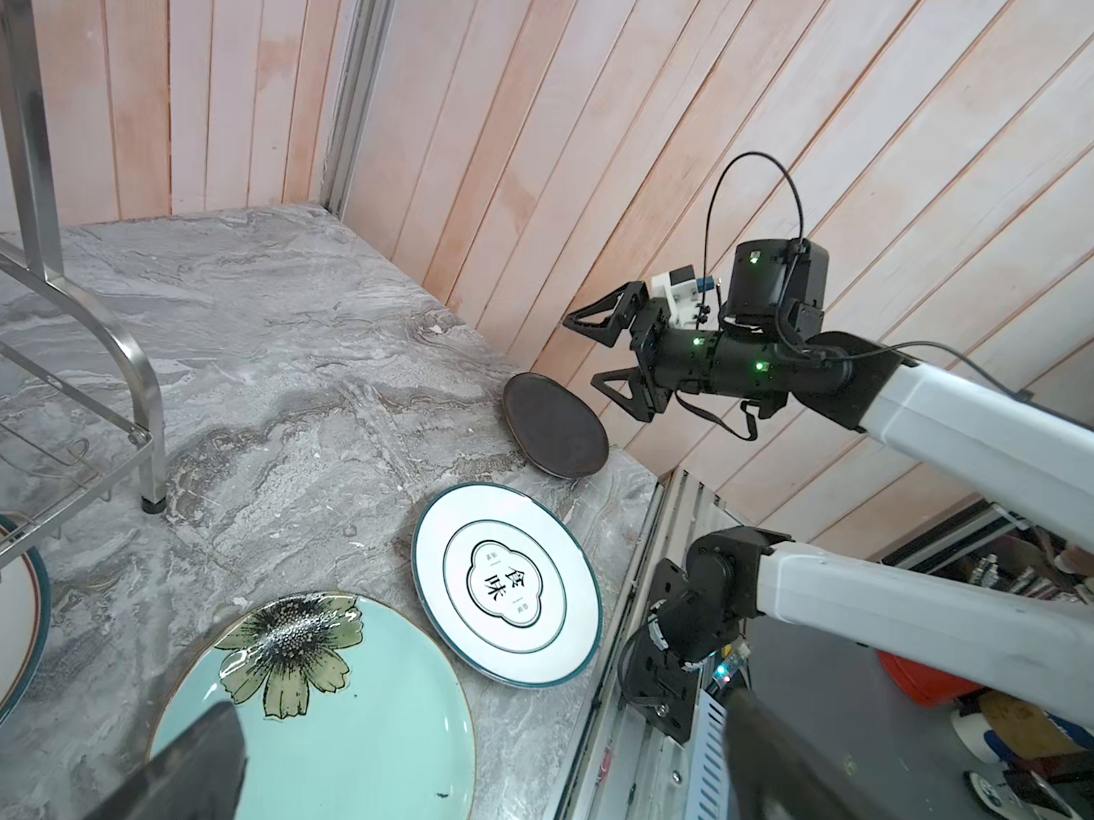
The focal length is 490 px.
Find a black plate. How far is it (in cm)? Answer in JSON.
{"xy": [556, 437], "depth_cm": 66.3}
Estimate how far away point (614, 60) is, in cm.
60.9
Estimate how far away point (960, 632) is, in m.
0.327
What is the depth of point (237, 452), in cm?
43.5
